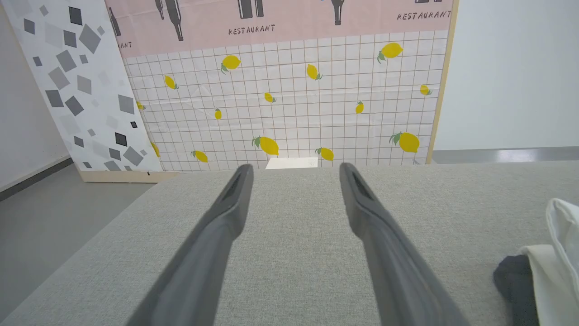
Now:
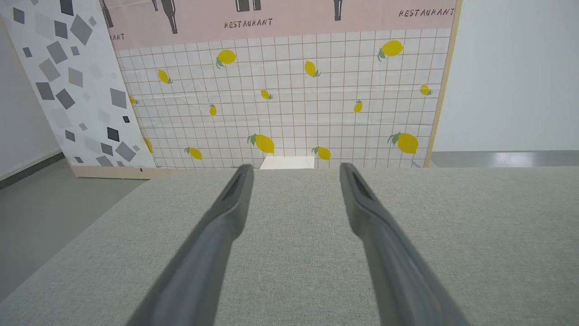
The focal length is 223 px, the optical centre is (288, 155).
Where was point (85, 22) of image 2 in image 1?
[94, 32]
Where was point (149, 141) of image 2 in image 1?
[156, 145]
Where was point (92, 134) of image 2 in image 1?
[100, 140]
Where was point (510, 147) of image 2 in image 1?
[510, 144]
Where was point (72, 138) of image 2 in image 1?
[81, 144]
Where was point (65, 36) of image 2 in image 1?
[74, 45]
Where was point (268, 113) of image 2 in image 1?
[271, 116]
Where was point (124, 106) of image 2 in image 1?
[131, 111]
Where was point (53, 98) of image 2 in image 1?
[62, 105]
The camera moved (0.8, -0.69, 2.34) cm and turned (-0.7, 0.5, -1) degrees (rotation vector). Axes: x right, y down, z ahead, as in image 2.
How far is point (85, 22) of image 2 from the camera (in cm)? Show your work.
Same point in image 1: (94, 32)
Lens distortion: too large to triangulate
Depth by eye ≈ 84.6 cm
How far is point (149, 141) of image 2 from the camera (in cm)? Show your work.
Same point in image 1: (156, 145)
Lens distortion: small
With the camera's turn undone = (156, 145) rotated by (0.7, -0.5, 1) degrees = (153, 140)
Disparity in x = 153 - 149 = 4 px, too small to triangulate
Depth by eye ≈ 107.5 cm
